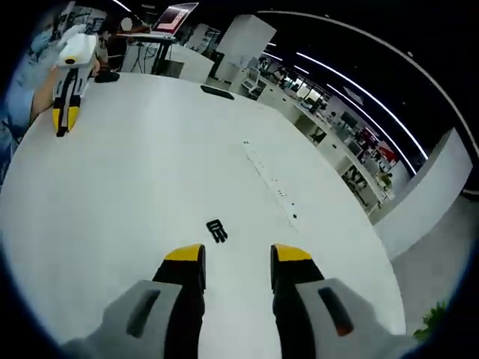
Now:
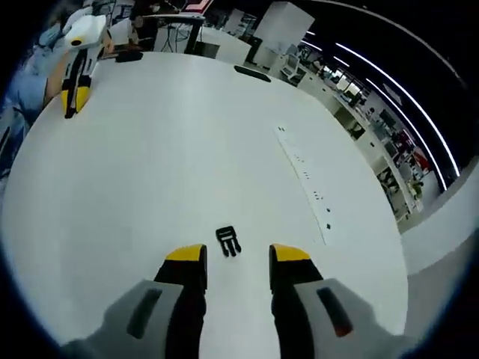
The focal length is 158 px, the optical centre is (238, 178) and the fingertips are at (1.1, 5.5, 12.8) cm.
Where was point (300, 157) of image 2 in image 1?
[265, 164]
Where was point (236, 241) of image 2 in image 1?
[223, 231]
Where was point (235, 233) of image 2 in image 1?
[221, 224]
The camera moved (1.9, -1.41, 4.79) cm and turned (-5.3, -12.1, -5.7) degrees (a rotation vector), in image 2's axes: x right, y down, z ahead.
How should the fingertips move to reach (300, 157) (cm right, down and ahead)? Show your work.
In image 1: (265, 164)
Lens distortion: small
With the camera's turn undone = (265, 164) rotated by (5.3, 12.1, 5.7) degrees = (304, 152)
Disparity in y = 152 - 157 = -5 px, too small to triangulate
Estimated depth ≈ 29.7 cm
Right of the camera ≈ 12.3 cm
Down from the camera ≈ -4.2 cm
Offset = (right, down, depth) - fingertips = (12.3, -4.2, 29.7) - (1.1, 5.5, 12.8) = (11.2, -9.7, 16.9) cm
Is that point where the fingertips would close? no
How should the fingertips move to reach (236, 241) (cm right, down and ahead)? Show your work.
In image 1: (223, 231)
Lens distortion: small
With the camera's turn undone = (223, 231) rotated by (5.3, 12.1, 5.7) degrees = (252, 215)
Disparity in y = 215 - 241 = -26 px
Pixels from centre = 215 - 178 = 37 px
Depth = (focal length * move down - pixels from centre * move ahead) / disparity = (158 * (-1.41) - 37 * 4.79) / (-26) = (-222.78 - 177.23) / (-26) = -400.01 / (-26) = 15.4 cm
Right of the camera ≈ -0.3 cm
Down from the camera ≈ 6.5 cm
Offset = (right, down, depth) - fingertips = (-0.3, 6.5, 15.4) - (1.1, 5.5, 12.8) = (-1.4, 1.0, 2.6) cm
Is that point where the fingertips would close? no
